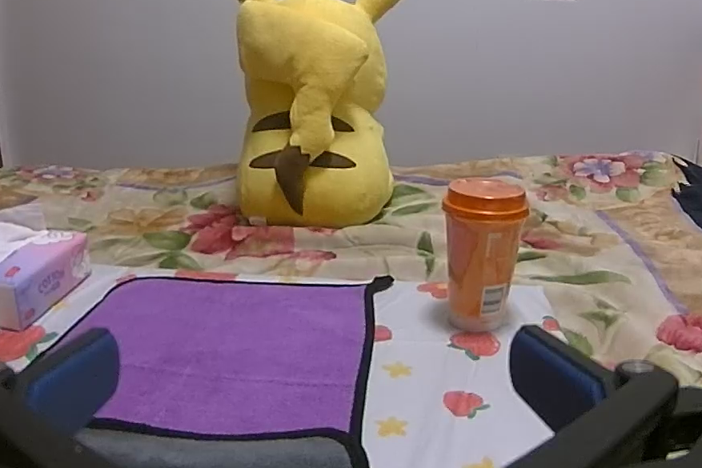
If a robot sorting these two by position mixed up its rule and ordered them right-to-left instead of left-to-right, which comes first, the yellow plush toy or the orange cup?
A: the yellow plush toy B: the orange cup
B: the orange cup
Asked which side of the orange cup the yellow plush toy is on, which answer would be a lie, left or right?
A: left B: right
B: right
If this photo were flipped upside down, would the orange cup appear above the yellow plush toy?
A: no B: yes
B: yes
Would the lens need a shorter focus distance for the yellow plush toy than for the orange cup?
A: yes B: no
B: no
